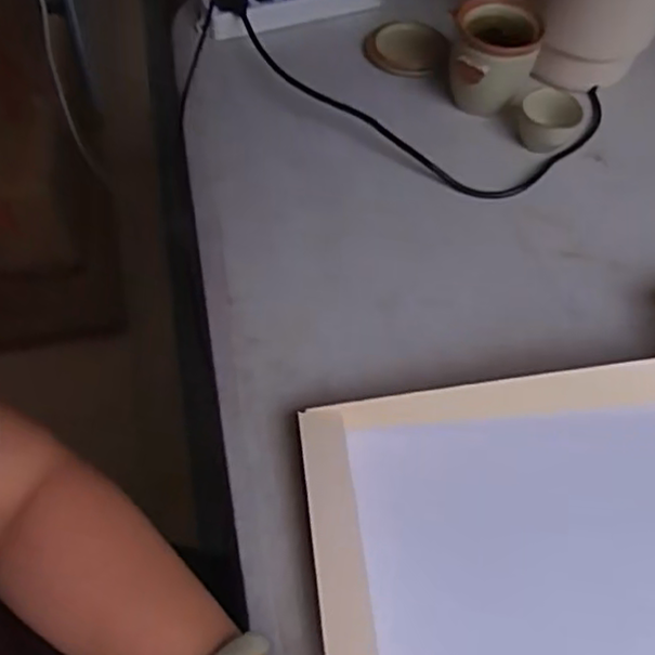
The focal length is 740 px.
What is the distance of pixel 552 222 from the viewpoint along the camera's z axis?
0.63 metres

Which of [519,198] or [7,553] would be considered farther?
[519,198]

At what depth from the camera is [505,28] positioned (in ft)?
2.20

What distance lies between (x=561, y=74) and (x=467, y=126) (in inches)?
4.57

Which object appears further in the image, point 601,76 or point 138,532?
point 601,76

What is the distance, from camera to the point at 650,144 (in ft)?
2.38

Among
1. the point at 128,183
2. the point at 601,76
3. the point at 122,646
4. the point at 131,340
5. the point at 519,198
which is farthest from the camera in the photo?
the point at 128,183

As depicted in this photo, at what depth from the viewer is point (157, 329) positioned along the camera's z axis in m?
1.32

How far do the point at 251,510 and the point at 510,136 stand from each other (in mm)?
438

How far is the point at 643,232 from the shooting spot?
642 mm

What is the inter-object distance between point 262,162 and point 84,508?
0.39 metres

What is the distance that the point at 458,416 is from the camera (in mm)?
487

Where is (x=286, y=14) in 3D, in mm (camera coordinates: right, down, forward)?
(-43, -328, 771)

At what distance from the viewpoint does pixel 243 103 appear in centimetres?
69.8

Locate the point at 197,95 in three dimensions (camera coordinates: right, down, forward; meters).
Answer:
(-0.127, -0.227, 0.721)

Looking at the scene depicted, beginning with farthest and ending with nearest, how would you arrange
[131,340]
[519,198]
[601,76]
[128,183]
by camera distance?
[128,183] → [131,340] → [601,76] → [519,198]

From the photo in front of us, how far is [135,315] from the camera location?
4.327 ft

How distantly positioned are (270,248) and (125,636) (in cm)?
32.7

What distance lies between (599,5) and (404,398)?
43.9 cm

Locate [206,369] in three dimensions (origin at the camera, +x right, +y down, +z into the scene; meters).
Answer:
(-0.217, 0.075, 1.316)

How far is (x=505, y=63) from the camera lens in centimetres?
64.7

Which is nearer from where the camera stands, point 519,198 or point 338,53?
point 519,198

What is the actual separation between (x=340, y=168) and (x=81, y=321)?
0.79m
